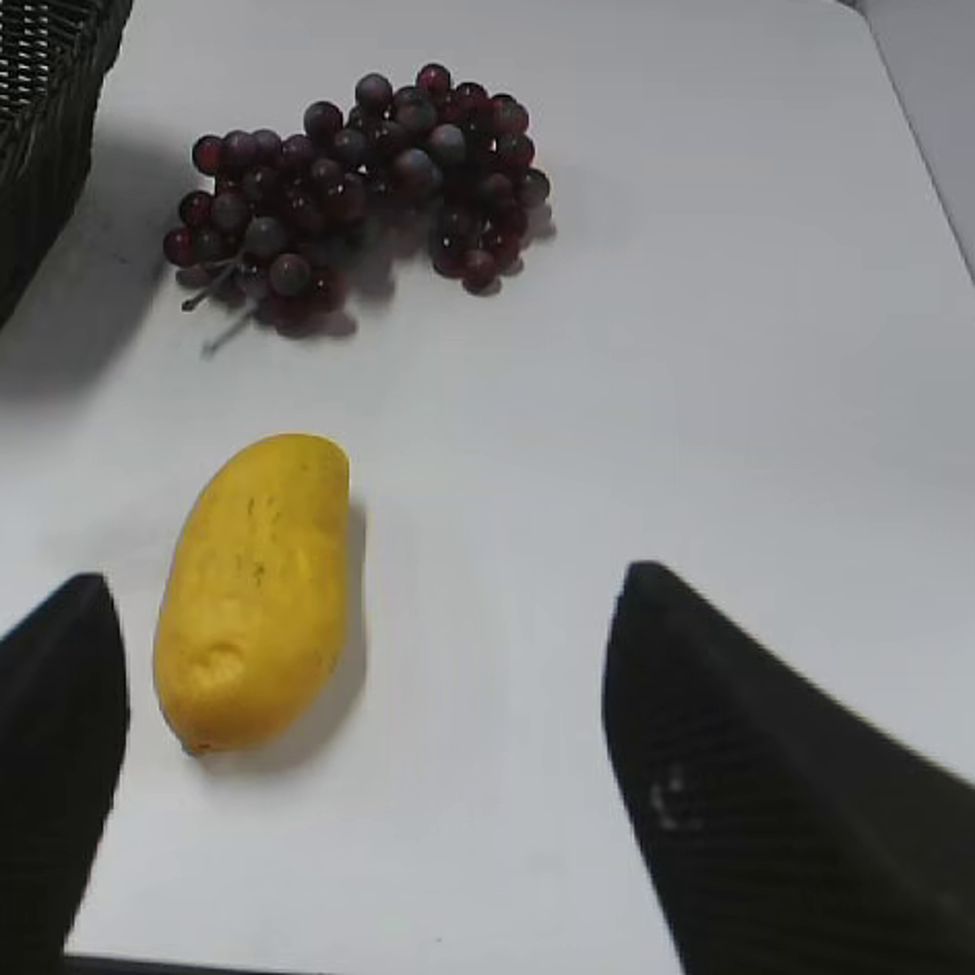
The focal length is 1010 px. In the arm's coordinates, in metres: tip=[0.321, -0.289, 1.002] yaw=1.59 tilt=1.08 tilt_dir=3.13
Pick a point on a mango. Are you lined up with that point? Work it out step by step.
Mango: pixel (250, 587)
Going straight down, the gripper lands: below the image
Error right in the image ≈ -0.027 m
Error up in the image ≈ 0.108 m
Image right, in the arm's axes = (cos(yaw), sin(yaw)) = (cos(1.59), sin(1.59)) = (-0.019, 1.000)
Image up, in the arm's axes = (-sin(yaw), cos(yaw)) = (-1.000, -0.019)
Move = error right × image right + error up × image up = -0.027 × (-0.019, 1.000) + 0.108 × (-1.000, -0.019) = (-0.107, -0.029) m
Goal = tip + move = (0.321, -0.289) + (-0.107, -0.029) = (0.214, -0.318) m
Length of the move = √((-0.107)² + (-0.029)²) = 0.111 m
Lined up (within 0.02 m)? 0.111 ≥ 0.02, so no
